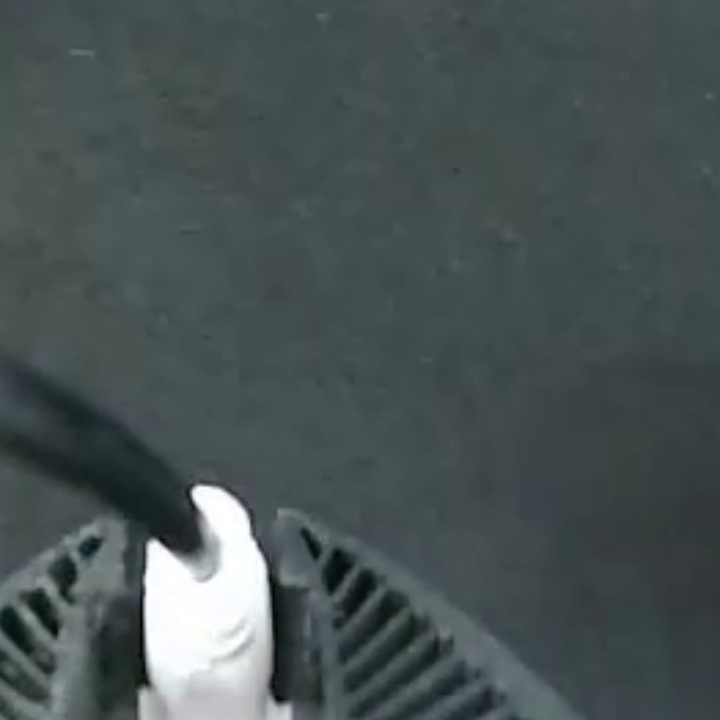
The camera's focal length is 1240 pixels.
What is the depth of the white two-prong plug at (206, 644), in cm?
11.5
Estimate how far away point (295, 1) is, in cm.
29.9
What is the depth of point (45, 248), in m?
0.277
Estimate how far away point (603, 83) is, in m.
0.287
